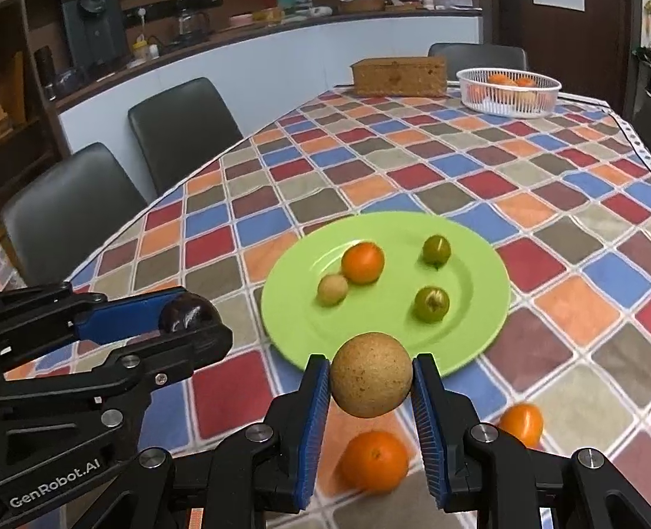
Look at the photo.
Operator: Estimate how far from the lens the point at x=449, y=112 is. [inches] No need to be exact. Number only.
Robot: 29
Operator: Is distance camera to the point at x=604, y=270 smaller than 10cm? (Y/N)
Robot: N.
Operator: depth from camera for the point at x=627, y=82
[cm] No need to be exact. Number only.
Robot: 140
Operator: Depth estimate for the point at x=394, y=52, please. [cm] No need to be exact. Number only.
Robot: 175
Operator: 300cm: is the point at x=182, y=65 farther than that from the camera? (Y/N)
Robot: N.
